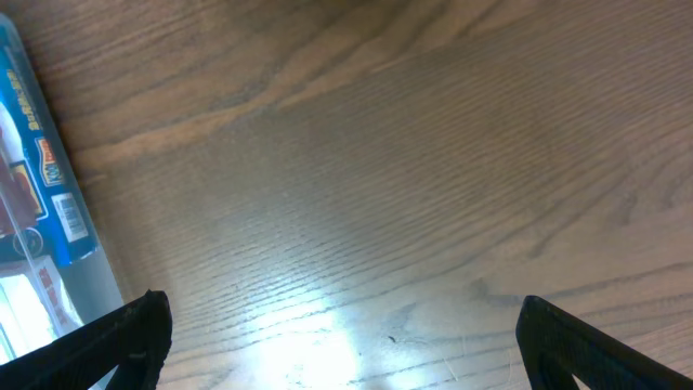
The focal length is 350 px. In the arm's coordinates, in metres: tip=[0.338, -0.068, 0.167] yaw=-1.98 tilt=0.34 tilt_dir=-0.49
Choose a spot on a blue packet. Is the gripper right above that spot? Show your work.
Blue packet: at (59, 236)
Going straight down, the gripper lands at: (337, 216)
Offset right in the image ~ -0.192 m
Offset up in the image ~ -0.009 m
Image right, in the arm's axes = (cos(yaw), sin(yaw)) = (cos(-1.98), sin(-1.98)) = (-0.398, -0.917)
Image up, in the arm's axes = (-sin(yaw), cos(yaw)) = (0.917, -0.398)
Move = offset right * image right + offset up * image up = -0.192 * (-0.398, -0.917) + (-0.009) * (0.917, -0.398) = (0.068, 0.180) m
New position = tip + move = (0.338, -0.068) + (0.068, 0.180) = (0.406, 0.112) m
Length of the move = sqrt(0.068**2 + 0.180**2) = 0.192 m
Lined up (within 0.02 m)? 0.192 >= 0.02, so no
